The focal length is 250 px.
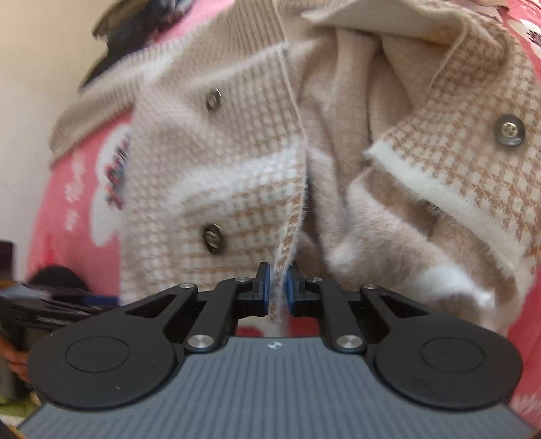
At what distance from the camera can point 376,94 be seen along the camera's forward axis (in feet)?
0.830

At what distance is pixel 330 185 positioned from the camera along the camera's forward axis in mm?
225

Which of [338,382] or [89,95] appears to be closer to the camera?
[338,382]

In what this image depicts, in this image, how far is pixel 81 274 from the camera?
1.037 ft

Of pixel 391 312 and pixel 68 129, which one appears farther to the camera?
pixel 68 129

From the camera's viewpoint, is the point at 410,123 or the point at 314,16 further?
the point at 314,16

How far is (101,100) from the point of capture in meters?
0.404

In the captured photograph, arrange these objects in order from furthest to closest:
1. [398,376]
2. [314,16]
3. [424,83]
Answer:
[314,16] → [424,83] → [398,376]

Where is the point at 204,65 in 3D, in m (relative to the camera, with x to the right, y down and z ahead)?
(-0.110, -0.227, 0.348)

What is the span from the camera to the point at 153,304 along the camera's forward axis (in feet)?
0.240

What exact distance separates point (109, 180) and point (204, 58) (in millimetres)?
257

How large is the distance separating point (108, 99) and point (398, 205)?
0.548m

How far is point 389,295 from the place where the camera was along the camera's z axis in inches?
3.11

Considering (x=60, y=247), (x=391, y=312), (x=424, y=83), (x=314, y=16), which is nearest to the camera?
(x=391, y=312)

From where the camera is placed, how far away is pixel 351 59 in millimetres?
266

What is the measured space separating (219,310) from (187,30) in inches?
25.65

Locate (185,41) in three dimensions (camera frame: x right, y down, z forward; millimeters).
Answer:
(-171, -321, 390)

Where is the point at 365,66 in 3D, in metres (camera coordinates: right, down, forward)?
(0.114, -0.173, 0.261)

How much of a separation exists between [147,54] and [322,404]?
23.92 inches

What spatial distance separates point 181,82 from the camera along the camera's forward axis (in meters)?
0.351

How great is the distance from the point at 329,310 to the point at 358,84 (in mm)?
273

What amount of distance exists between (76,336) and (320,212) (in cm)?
20.1

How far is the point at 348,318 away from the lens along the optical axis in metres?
0.066
